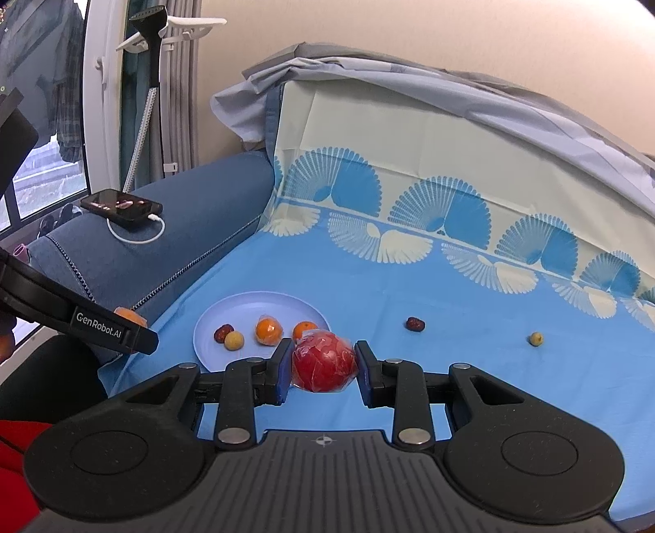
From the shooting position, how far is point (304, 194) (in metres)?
0.80

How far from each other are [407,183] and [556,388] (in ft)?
1.93

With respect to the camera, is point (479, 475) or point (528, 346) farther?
point (528, 346)

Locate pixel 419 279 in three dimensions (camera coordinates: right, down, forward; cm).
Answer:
(20.0, 0.7, 63.5)

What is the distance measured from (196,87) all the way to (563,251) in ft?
4.56

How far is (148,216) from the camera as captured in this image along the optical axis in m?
0.41

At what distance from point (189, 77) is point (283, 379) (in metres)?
1.24

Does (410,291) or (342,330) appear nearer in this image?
(342,330)

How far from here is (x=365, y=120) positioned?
71.8 cm

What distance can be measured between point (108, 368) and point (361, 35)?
104.2 centimetres

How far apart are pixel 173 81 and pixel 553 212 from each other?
1.28 meters

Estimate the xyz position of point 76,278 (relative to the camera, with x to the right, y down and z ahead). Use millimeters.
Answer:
(-327, 3, 303)

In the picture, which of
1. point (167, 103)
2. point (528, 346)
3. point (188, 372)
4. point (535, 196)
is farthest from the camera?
point (167, 103)

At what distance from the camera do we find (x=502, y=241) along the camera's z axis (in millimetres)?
718

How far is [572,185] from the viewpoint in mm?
601

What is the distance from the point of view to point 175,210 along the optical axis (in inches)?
19.26

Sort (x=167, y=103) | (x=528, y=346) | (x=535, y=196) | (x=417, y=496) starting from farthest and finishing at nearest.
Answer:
(x=167, y=103) → (x=535, y=196) → (x=528, y=346) → (x=417, y=496)

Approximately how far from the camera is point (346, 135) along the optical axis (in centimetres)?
74.3

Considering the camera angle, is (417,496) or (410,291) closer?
(417,496)

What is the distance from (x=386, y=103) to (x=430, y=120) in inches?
4.78

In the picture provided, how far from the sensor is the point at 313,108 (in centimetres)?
74.3

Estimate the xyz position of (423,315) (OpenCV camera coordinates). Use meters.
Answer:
(0.178, 0.073, 0.532)

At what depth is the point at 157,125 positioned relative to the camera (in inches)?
31.46
